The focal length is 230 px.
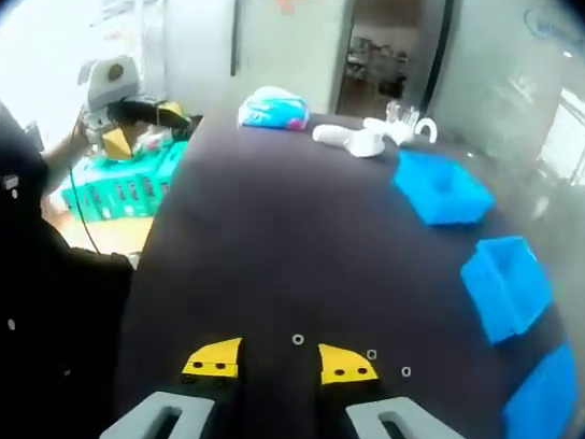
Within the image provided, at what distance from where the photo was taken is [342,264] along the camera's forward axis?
223mm

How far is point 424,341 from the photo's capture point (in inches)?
6.53

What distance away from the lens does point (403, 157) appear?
321mm

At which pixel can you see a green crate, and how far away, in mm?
(128, 181), 1035 mm

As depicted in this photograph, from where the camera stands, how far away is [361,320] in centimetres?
18.1

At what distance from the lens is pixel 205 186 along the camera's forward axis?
0.289 meters

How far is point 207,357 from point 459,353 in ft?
0.766

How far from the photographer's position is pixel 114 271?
275mm

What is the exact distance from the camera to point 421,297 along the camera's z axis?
202 mm

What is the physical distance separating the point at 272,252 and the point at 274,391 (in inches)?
5.14

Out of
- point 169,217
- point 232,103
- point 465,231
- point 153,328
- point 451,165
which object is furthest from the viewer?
point 232,103

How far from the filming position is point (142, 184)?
1059mm

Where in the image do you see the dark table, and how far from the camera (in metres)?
[273, 240], 0.235 metres

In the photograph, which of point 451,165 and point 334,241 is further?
point 451,165

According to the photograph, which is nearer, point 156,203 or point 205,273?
point 205,273

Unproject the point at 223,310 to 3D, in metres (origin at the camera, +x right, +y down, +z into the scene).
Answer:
(-0.058, 0.075, 0.174)

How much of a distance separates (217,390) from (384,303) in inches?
7.06

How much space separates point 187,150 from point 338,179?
262mm

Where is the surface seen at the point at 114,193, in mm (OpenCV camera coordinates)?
(-1071, -184, 1067)
